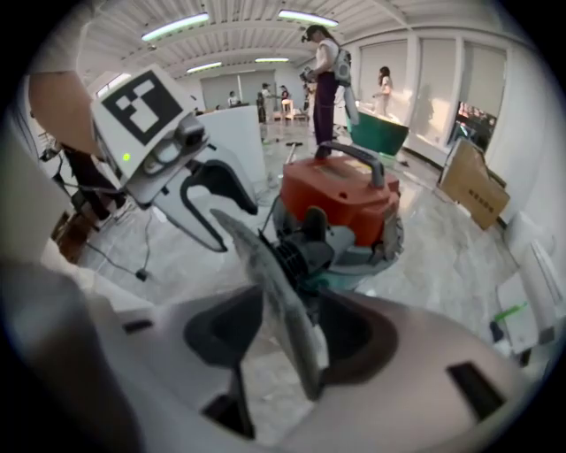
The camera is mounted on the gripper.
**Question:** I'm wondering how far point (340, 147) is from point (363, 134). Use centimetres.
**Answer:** 223.5

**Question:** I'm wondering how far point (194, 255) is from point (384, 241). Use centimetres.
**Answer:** 76.0

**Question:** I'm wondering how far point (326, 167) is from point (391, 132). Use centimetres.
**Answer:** 210.0

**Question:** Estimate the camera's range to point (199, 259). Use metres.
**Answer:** 0.572

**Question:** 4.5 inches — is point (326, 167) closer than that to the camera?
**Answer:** no

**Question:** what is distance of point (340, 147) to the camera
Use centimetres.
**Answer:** 20.7

